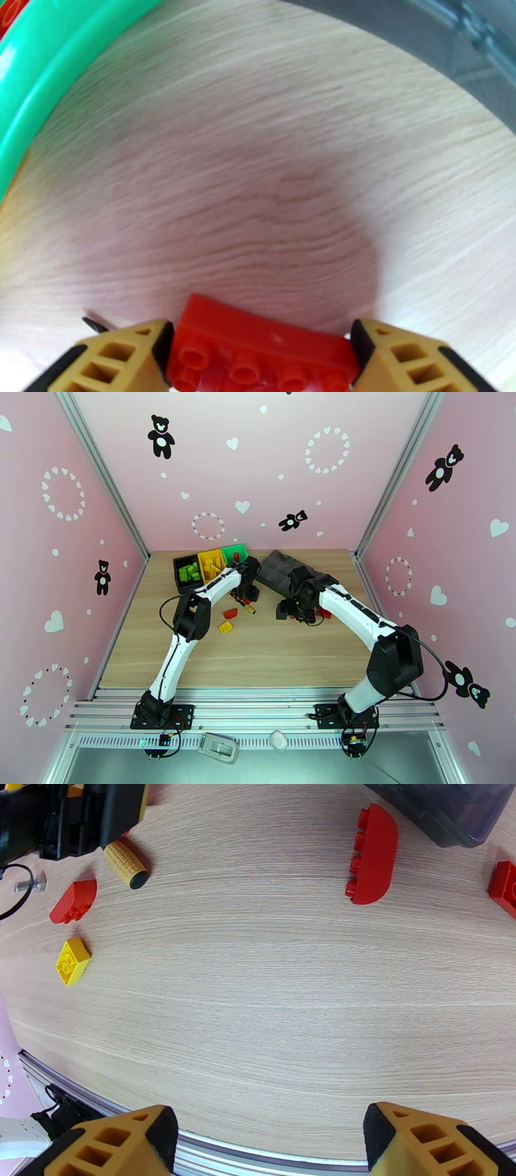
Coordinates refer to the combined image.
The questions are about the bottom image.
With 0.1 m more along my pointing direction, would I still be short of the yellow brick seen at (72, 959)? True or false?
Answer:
true
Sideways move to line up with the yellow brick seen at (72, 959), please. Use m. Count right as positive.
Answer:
-0.209
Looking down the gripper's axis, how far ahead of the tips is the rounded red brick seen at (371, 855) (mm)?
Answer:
90
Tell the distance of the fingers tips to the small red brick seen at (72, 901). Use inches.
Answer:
9.7
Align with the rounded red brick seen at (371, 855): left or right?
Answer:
right
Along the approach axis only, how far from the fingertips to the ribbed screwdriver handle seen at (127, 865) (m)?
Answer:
0.145
